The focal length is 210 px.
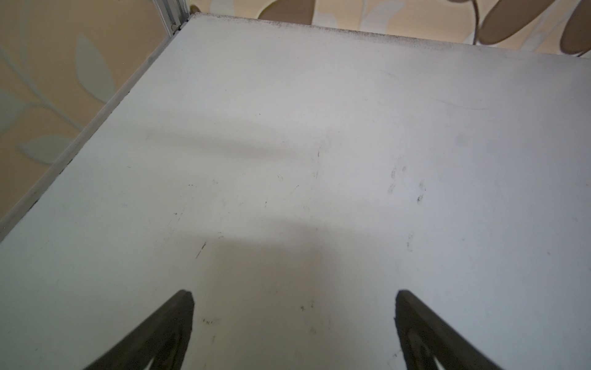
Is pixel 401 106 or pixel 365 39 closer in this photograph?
pixel 401 106

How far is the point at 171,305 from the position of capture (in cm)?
8.1

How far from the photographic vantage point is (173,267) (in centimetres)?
14.6

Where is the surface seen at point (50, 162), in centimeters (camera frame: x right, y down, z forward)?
(-27.7, -2.3, 23.4)

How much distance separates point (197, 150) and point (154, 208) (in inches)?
2.39

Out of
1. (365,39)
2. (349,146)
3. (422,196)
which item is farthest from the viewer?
(365,39)

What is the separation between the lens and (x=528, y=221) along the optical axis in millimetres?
171

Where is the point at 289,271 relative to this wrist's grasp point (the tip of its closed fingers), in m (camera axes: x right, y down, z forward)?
(-0.003, 0.007, 0.053)

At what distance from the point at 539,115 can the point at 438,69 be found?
12.1 cm

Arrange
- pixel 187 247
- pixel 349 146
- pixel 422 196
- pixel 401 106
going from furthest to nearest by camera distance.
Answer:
1. pixel 401 106
2. pixel 349 146
3. pixel 422 196
4. pixel 187 247

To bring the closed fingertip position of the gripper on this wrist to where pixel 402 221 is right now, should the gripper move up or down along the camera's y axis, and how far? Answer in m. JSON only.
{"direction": "up", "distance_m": 0.023}

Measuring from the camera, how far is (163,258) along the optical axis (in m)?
0.149

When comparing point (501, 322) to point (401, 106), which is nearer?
point (501, 322)

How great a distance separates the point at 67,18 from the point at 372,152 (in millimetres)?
364

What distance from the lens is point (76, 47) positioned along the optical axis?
0.801 feet

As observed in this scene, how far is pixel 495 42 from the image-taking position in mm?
337

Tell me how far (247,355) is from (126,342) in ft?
0.264

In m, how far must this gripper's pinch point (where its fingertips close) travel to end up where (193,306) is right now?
0.047

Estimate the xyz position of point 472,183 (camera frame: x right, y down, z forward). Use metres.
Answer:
(0.162, -0.001, 0.188)

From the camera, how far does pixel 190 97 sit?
235 mm

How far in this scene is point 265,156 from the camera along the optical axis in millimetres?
197

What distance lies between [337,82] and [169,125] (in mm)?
198

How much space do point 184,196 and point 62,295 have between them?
9.2cm

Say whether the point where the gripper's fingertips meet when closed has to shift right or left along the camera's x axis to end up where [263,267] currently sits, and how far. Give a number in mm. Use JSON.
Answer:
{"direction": "left", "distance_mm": 22}

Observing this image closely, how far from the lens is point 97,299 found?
135 millimetres

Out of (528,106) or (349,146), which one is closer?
(349,146)

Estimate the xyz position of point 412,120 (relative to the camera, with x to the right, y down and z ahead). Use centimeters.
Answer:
(13.0, -6.6, 22.7)
